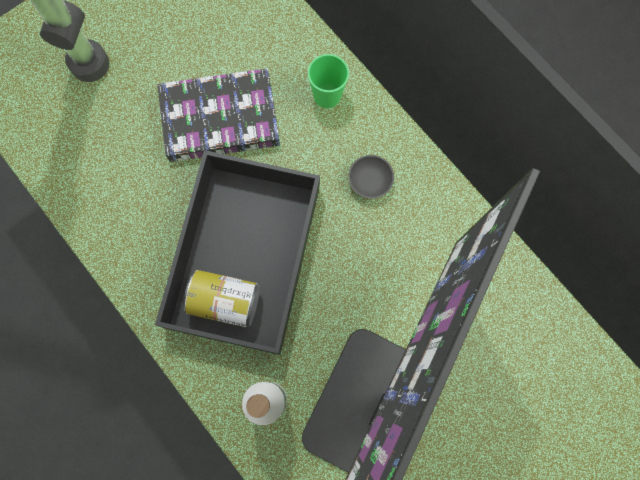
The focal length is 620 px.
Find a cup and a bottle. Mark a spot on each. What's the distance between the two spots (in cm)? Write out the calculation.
Cup: pixel (328, 78), depth ~ 113.9 cm
Bottle: pixel (264, 403), depth ~ 80.8 cm
Gap across the image ~ 51.4 cm
Depth gap = 113.9 - 80.8 = 33.1 cm
Distance = sqrt(gap across the image**2 + depth gap**2) = sqrt(51.4**2 + 33.1**2) = 61.1 cm
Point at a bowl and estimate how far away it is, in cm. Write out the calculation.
Location: (371, 176)
Edges: (348, 177), (393, 177)
Apparent span = 393 - 348 = 45 px
True span ~ 8.0 cm
Distance from the camera = focal length * true span / apparent span = 620 * 8.0 / 45 = 110.2 cm
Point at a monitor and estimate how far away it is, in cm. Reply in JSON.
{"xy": [418, 365], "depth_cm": 73.4}
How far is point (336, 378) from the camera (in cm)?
103.2
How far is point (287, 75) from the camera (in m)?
1.163
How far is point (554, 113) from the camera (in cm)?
103.3
